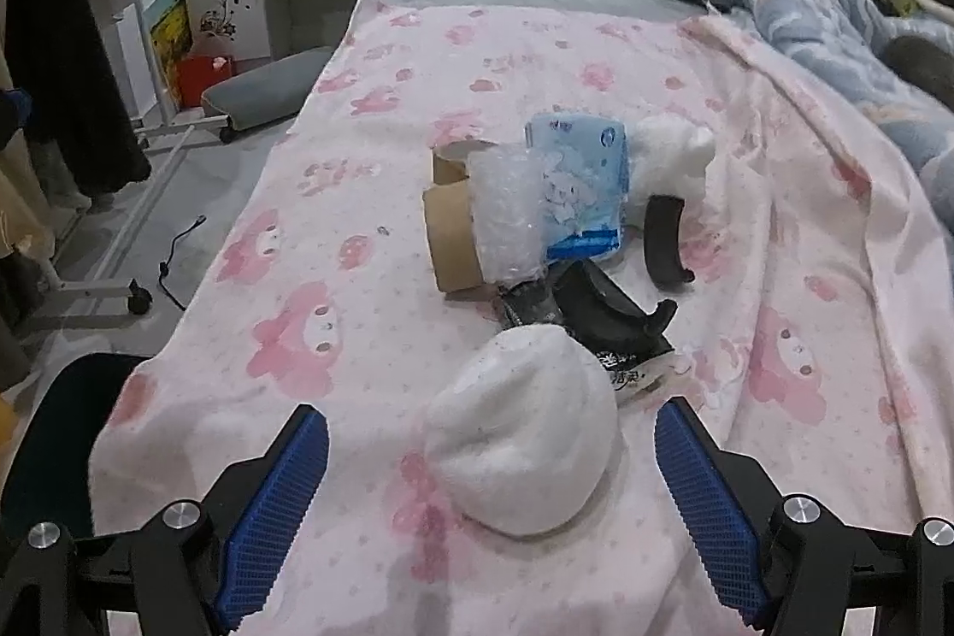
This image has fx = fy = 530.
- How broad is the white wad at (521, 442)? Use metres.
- Probably around 0.067 m.
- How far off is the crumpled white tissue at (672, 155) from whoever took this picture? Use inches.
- 10.6 in, roughly.
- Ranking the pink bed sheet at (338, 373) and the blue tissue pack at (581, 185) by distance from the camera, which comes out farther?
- The blue tissue pack, I'd say.
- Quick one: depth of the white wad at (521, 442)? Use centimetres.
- Estimated at 15.1 cm.
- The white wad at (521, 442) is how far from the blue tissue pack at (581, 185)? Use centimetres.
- It comes to 14.9 cm.
